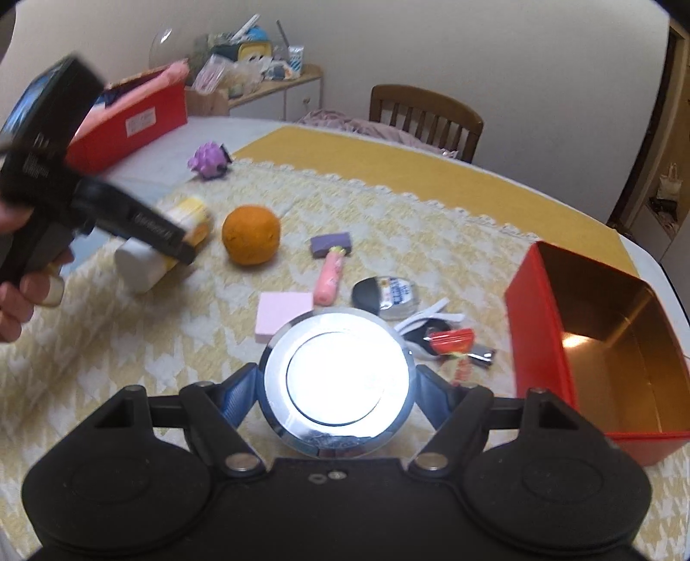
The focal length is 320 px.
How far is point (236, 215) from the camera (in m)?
0.259
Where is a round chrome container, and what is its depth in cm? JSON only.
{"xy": [336, 382], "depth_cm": 12.5}
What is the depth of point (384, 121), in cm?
109.0
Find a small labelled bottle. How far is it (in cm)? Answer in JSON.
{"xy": [387, 297], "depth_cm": 24.8}
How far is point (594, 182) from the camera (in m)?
0.905
